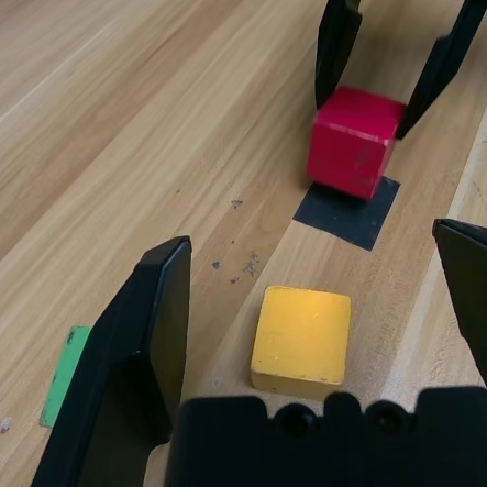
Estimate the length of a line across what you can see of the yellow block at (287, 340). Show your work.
Actual span ~ 3.8 cm
Endpoints: (254, 336), (346, 349)
Span in the image = sqrt((346 - 254)**2 + (349 - 336)**2) = 93 px
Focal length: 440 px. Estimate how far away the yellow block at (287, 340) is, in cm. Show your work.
Depth = focal length * actual span / span in the image = 440 * 3.8 / 93 = 18.0 cm
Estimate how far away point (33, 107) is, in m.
0.316
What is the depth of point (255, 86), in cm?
32.0
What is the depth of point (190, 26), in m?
0.361
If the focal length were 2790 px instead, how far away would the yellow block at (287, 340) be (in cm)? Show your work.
Depth = focal length * actual span / span in the image = 2790 * 3.8 / 93 = 114.0 cm
